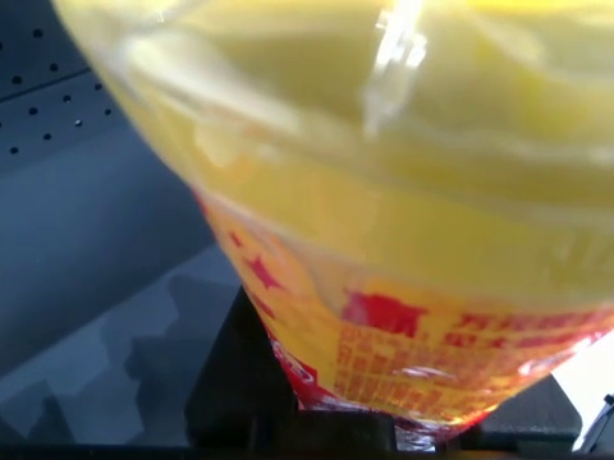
(1) What is the Euclidean distance between pixel (x=85, y=182) and pixel (x=8, y=432) in millimeters? Digits only.
Solution: 174
(2) What is the Euclidean distance between pixel (x=76, y=160) and pixel (x=122, y=197) in millimeters? Digits only.
Solution: 54
(3) What is the Euclidean distance between pixel (x=218, y=307) and pixel (x=41, y=198) in millimeters? Digits only.
Solution: 156
(4) As seen in the photo, which lies farther from the camera: pixel (x=8, y=432) or pixel (x=85, y=182)?
Solution: pixel (x=85, y=182)
(5) depth from camera for pixel (x=170, y=247)
Give it in millimeters. Digits only.
Solution: 294
(6) Which of these two is further from the camera: pixel (x=218, y=307), pixel (x=122, y=197)?
Solution: pixel (x=122, y=197)
(7) What's the distance to pixel (x=76, y=160) from the camera position in millimeters? Digits only.
Solution: 330
